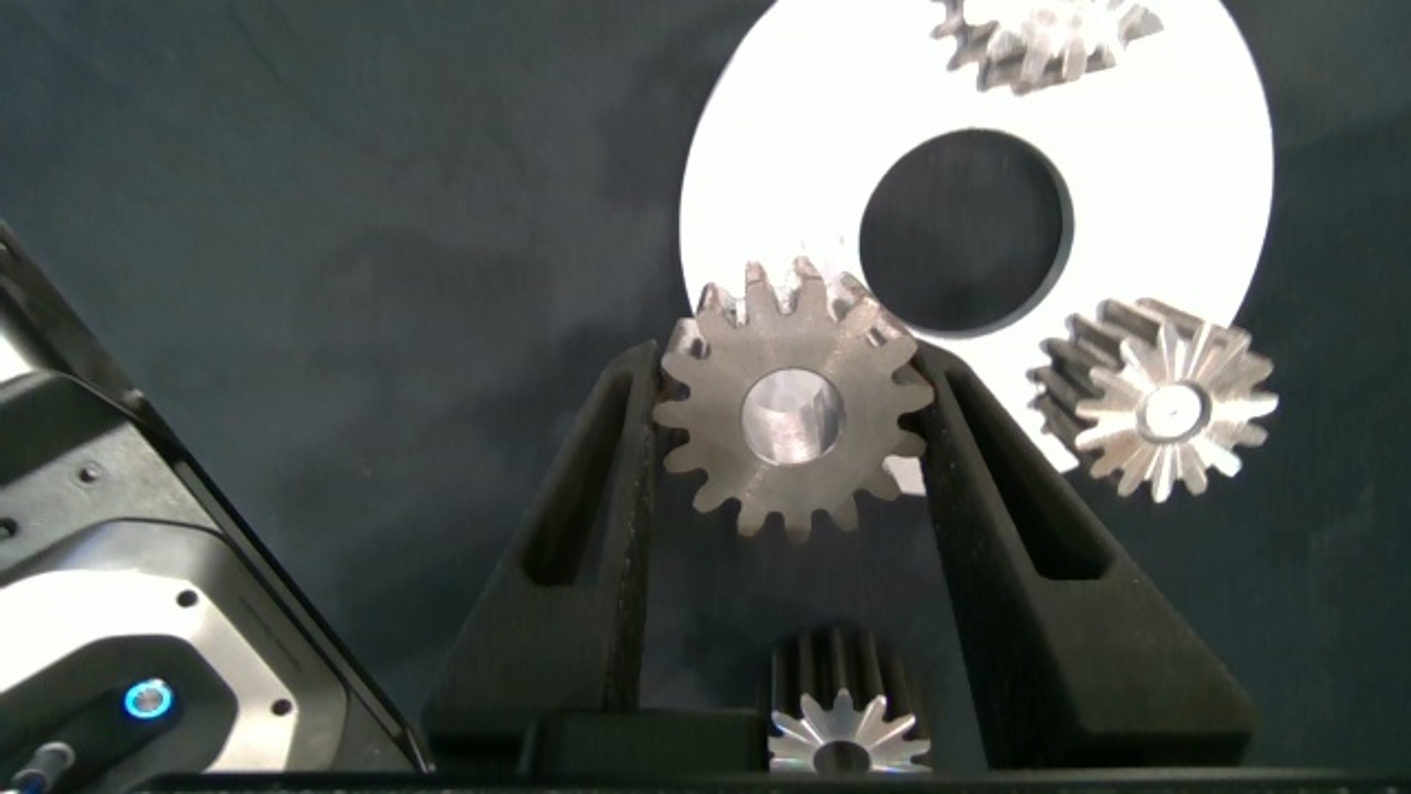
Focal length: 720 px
the smaller gear at (1149,404) breadth - 4.7 cm.
the smaller gear at (1149,404) distance to camera - 15.1 cm.
sensor-to-white disc distance - 15.9 cm.
straight-line distance the white disc at (841,91) to the larger gear at (785,362) - 8.6 cm.
